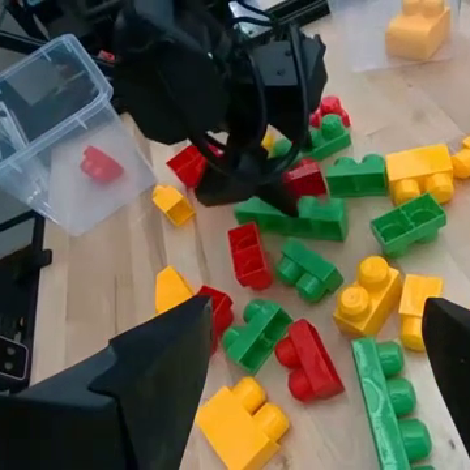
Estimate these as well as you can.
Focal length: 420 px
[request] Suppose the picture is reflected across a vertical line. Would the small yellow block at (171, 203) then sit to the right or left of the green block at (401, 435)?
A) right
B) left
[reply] A
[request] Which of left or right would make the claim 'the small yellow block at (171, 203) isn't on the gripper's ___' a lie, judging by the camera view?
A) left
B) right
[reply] A
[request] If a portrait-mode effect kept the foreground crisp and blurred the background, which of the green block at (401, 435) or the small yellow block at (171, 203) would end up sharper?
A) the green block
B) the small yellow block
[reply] A
